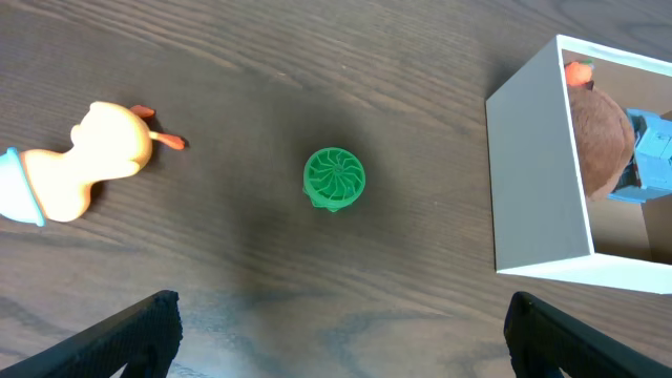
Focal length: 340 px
The way the box at (570, 239) must go, vertically in the frame, to land at the green round toy at (334, 179) is up.
Carrying the yellow duck toy at (47, 179) to the box at (570, 239) means a horizontal move to the right in the frame.
Vertical direction in the photo, the yellow duck toy at (47, 179) to the box at (570, 239): down.
The horizontal direction the box at (570, 239) must move in the image to reach the green round toy at (334, 179) is left.
